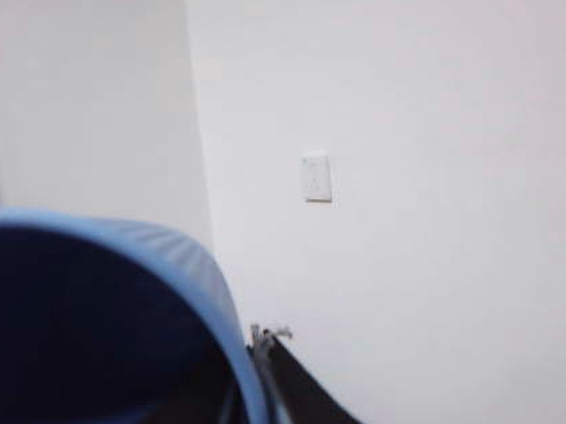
| farther item, the point at [54, 216] vs the point at [137, 203] | The point at [137, 203]. |
| pixel of the blue cup | [83, 233] |
